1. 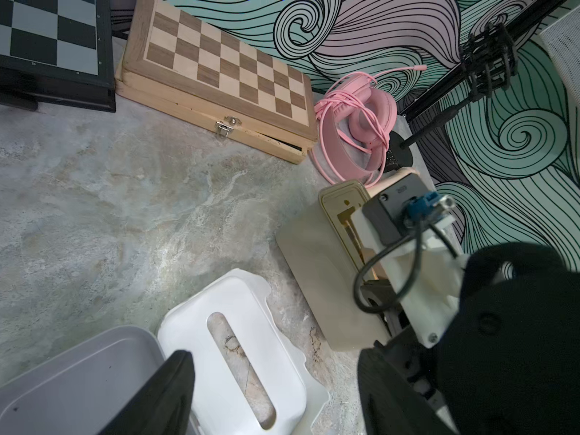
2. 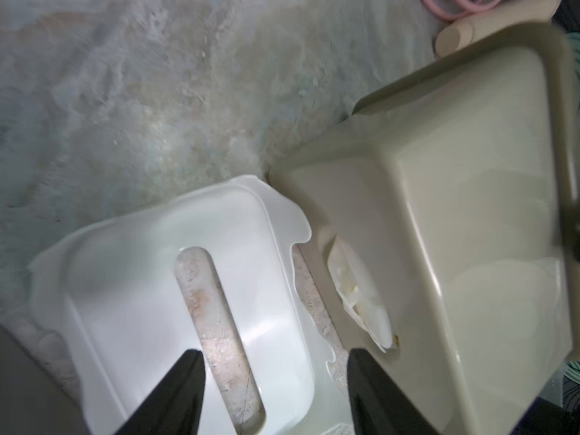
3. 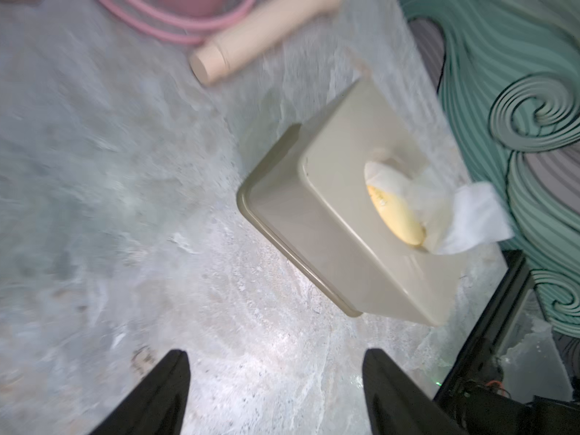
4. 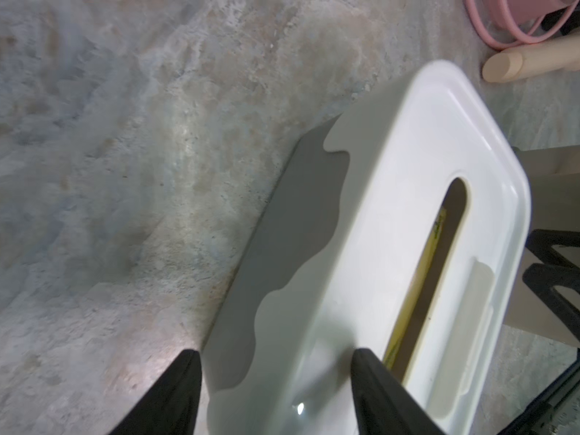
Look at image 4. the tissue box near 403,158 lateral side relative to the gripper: right
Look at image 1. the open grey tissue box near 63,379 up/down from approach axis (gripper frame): down: 11.9 centimeters
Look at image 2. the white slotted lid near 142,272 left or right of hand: left
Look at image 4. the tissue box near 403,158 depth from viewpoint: 10.3 centimeters
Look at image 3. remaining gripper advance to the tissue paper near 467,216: 9.1 centimeters
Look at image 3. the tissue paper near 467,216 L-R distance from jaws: right: 13.3 centimeters
